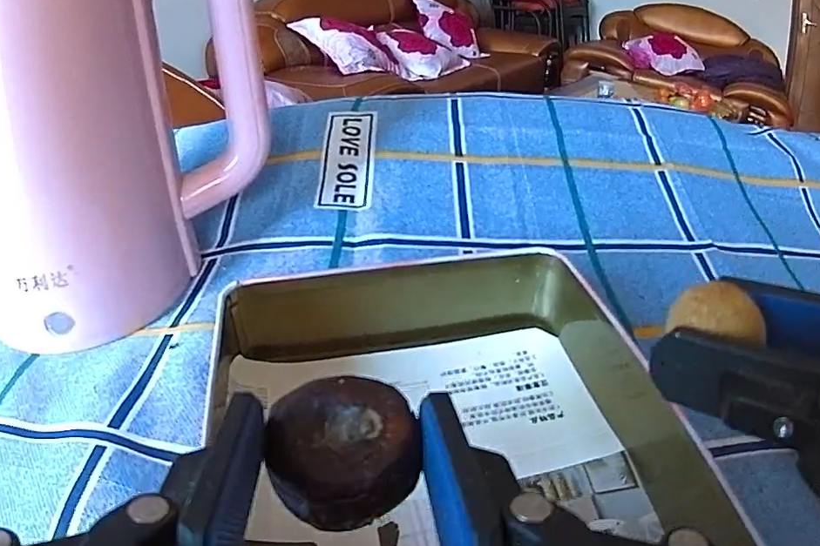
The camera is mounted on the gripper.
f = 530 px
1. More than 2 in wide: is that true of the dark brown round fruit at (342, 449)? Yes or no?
no
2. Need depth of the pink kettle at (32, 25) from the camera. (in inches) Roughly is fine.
7 in
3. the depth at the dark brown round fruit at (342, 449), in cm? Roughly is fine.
11 cm
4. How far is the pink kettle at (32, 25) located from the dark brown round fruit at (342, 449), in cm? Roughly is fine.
21 cm
